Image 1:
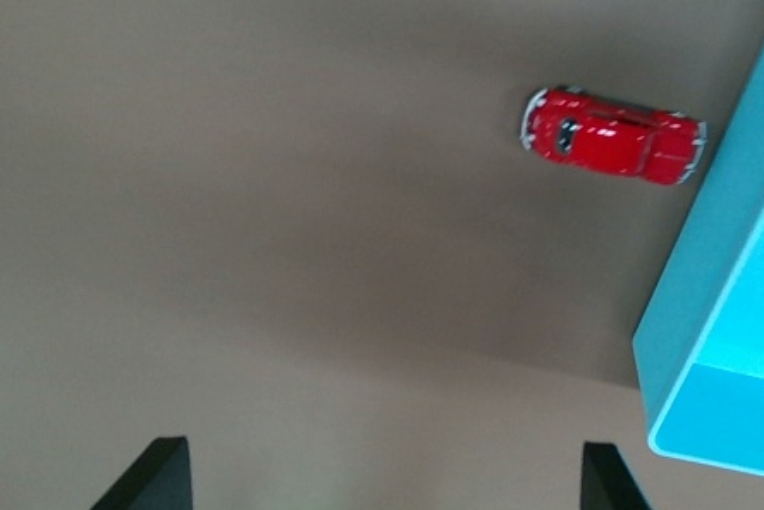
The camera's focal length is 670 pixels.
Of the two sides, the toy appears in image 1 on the right.
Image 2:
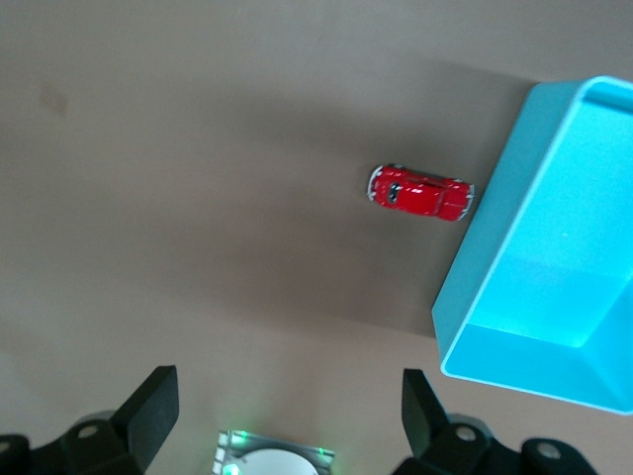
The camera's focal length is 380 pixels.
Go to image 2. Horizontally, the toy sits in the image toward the right.
